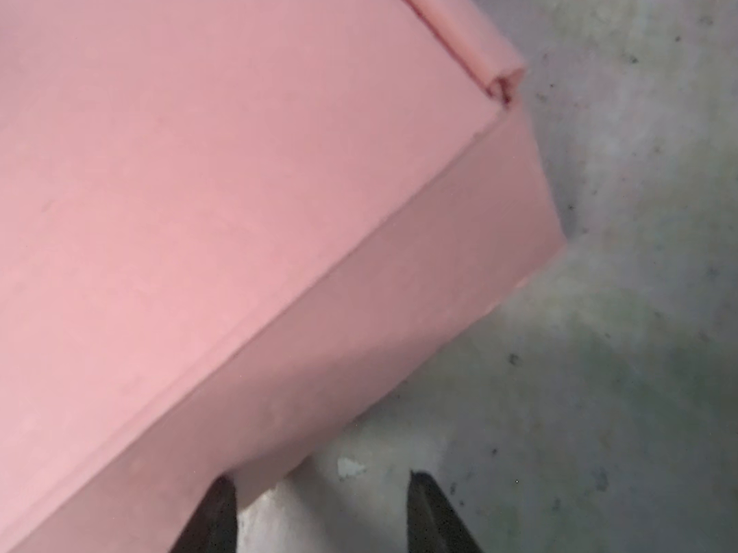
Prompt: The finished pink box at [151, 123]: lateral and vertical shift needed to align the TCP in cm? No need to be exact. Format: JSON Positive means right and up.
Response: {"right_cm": -3, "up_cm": 7}

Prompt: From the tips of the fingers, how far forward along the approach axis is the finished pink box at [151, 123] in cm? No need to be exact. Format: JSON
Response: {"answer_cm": 2}

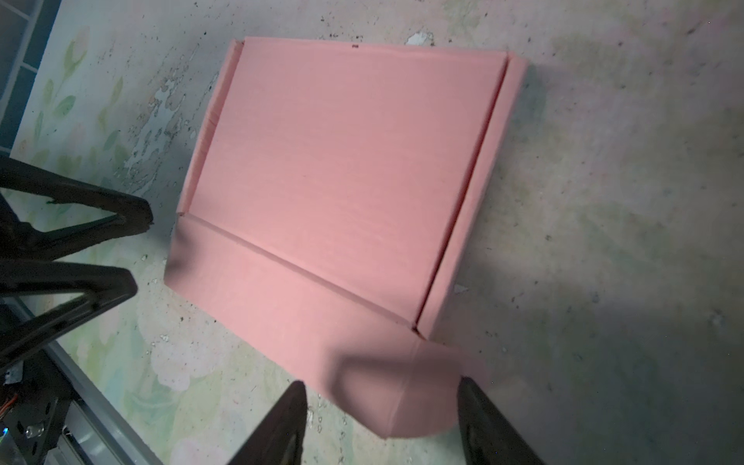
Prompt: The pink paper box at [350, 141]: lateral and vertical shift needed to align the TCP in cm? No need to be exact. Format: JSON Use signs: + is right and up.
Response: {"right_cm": -1, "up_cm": 7}

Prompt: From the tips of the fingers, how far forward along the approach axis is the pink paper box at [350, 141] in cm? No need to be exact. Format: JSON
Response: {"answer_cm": 6}

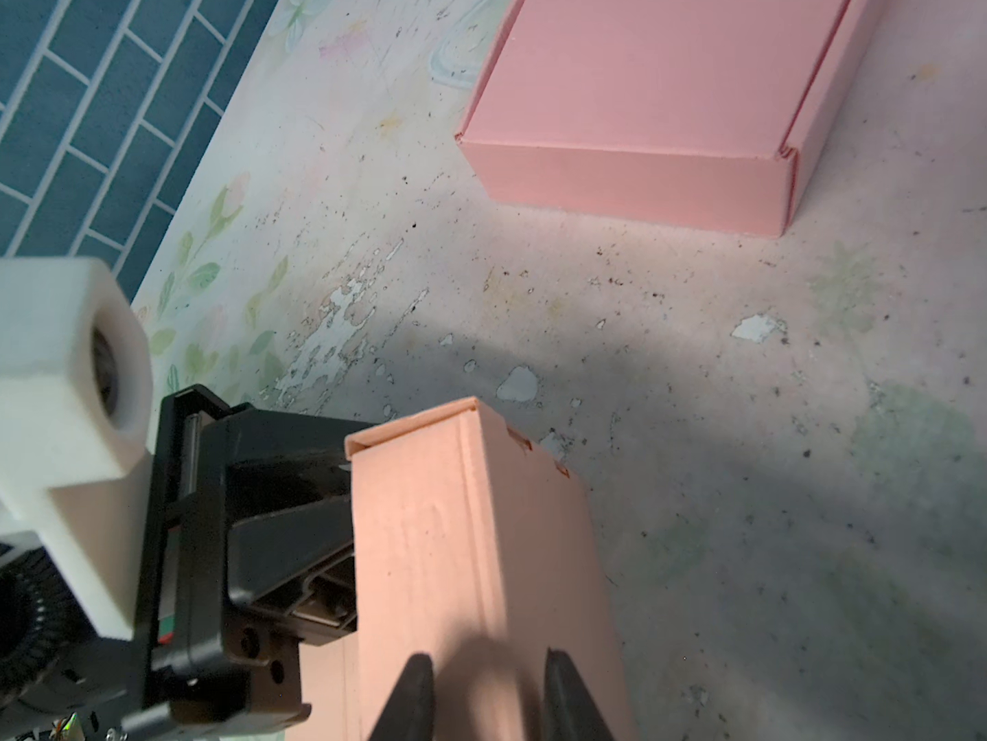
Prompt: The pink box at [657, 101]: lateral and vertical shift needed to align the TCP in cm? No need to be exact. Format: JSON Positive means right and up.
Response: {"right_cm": 7, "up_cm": 11}

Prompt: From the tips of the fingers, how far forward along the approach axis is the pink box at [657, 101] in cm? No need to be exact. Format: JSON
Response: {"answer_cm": 15}

